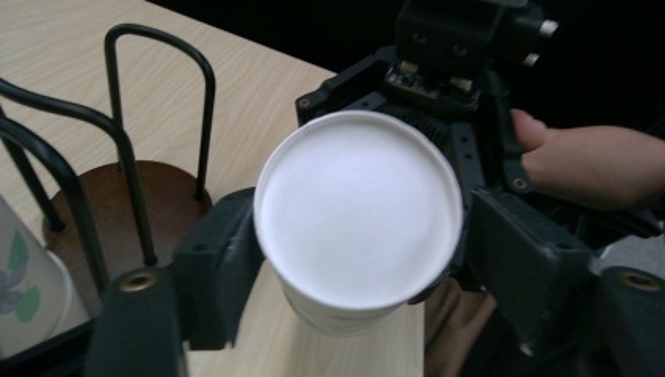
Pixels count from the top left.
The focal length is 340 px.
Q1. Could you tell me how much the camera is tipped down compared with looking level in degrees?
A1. 42

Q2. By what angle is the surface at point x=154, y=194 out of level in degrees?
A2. 1

